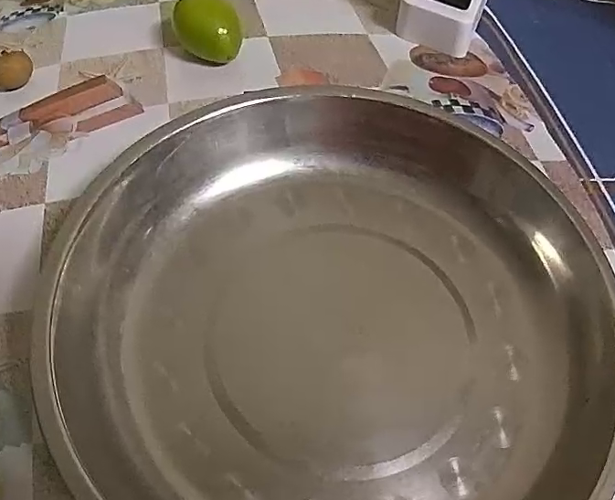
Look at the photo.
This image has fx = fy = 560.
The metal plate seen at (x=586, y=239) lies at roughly 23.2 centimeters from the camera.
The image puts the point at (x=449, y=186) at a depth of 27.6 centimeters.
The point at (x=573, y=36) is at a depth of 40.0 centimeters.
